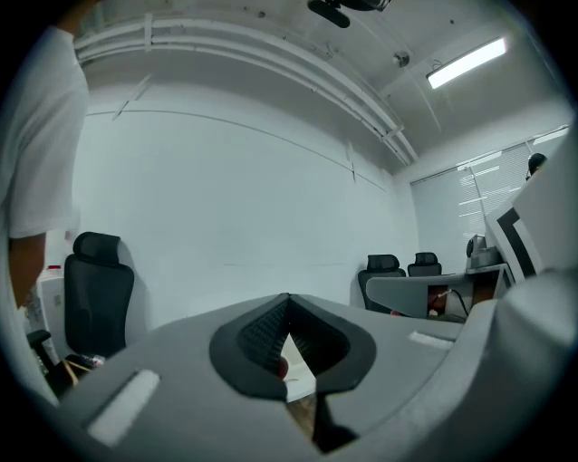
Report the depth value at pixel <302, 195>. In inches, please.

Pixel <302, 195> sits about 44.4 in away.

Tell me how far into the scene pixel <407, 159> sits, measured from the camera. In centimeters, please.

It's 193.5 cm away.

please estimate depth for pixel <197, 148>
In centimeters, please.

Somewhere near 77.5 cm.

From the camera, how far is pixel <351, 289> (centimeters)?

Looks like 124.0 cm.

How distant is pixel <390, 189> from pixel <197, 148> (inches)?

~112.8 in

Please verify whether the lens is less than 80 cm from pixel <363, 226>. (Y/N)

N

